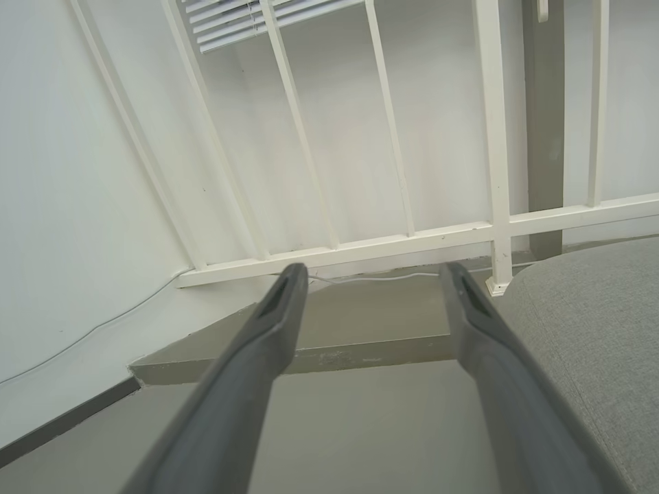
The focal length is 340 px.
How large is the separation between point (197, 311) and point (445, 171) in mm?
810

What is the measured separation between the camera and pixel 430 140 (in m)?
0.896

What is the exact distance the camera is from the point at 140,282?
2.948ft

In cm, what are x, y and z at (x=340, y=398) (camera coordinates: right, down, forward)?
(2.5, 32.2, 70.9)

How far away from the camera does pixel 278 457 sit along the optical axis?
2.069ft

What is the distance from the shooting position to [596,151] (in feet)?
1.989

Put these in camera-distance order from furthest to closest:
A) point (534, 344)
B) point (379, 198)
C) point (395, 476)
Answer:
point (379, 198)
point (395, 476)
point (534, 344)

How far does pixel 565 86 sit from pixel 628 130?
0.644 feet

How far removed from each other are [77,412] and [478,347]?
44.24 inches

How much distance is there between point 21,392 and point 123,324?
10.05 inches

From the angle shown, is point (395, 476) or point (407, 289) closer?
point (395, 476)

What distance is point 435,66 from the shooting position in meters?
0.820

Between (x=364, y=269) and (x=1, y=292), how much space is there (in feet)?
2.832

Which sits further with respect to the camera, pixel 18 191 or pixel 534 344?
pixel 18 191

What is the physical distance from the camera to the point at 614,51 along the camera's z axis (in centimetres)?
67.0

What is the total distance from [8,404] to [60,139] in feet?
2.040

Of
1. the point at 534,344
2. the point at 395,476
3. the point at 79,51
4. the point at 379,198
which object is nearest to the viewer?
the point at 534,344

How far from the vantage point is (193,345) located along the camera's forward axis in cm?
94.4

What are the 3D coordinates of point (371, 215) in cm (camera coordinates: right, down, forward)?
(12.8, -9.7, 101.9)

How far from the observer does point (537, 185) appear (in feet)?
2.754

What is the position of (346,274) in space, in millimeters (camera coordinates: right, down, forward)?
(54, 86, 1055)

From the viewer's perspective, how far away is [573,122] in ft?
2.440

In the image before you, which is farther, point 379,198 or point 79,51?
point 379,198
